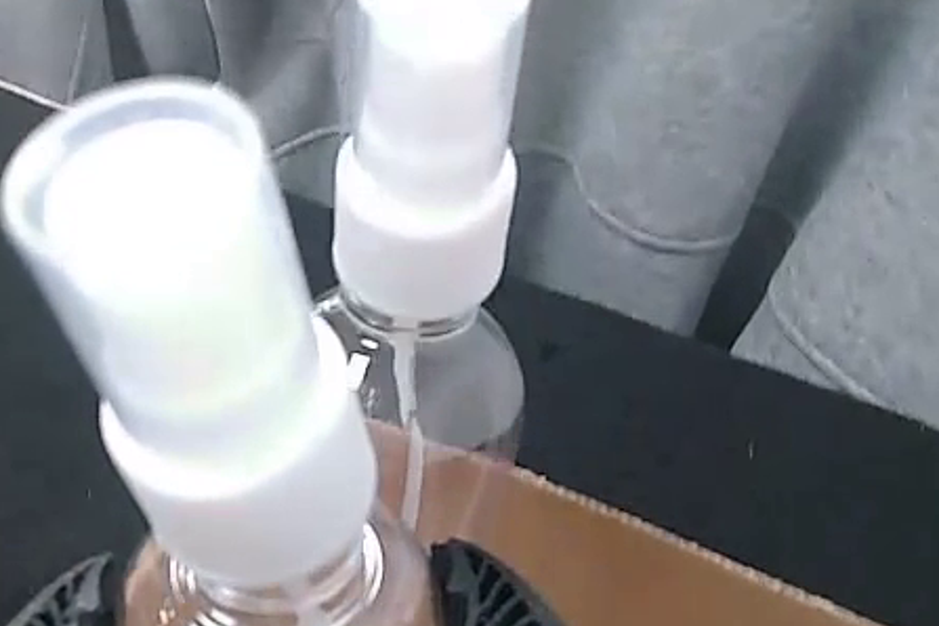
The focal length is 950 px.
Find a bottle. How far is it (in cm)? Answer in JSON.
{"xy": [423, 200], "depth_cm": 10.8}
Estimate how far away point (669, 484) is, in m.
0.25
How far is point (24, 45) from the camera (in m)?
0.52
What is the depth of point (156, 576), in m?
0.12
